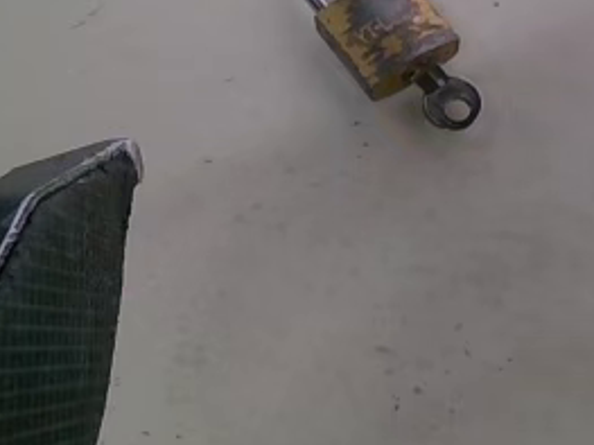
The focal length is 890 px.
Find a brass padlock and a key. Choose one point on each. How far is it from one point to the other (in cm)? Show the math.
Brass padlock: pixel (380, 30), depth ≈ 19.2 cm
Key: pixel (443, 98), depth ≈ 19.3 cm
Difference in the image plane ≈ 2.0 cm
Depth difference = 19.3 - 19.2 = 0.1 cm
Total distance = sqrt(difference in the image plane^2 + depth difference^2) = sqrt(2.0^2 + 0.1^2) = 2.0 cm
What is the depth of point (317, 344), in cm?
16.8
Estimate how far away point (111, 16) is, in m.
0.210
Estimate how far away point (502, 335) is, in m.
0.168
